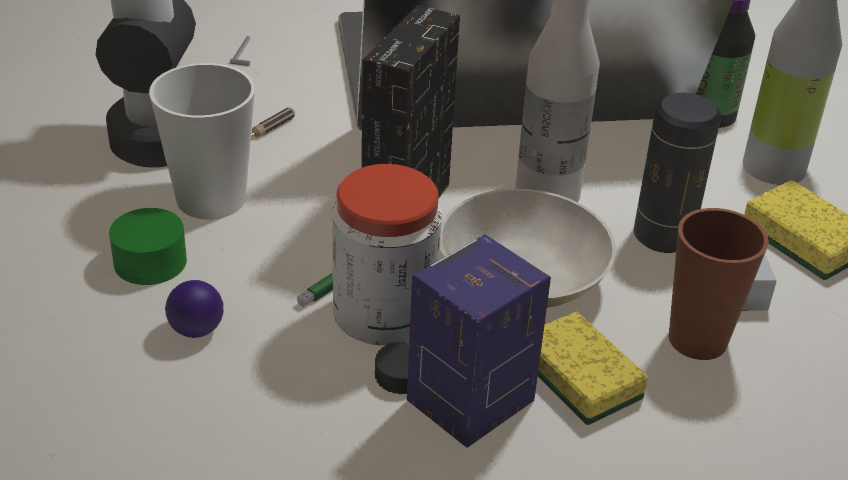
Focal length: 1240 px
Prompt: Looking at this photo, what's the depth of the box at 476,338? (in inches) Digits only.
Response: 32.3

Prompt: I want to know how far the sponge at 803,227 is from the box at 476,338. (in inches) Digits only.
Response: 15.2

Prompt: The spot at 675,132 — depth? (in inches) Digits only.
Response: 39.2

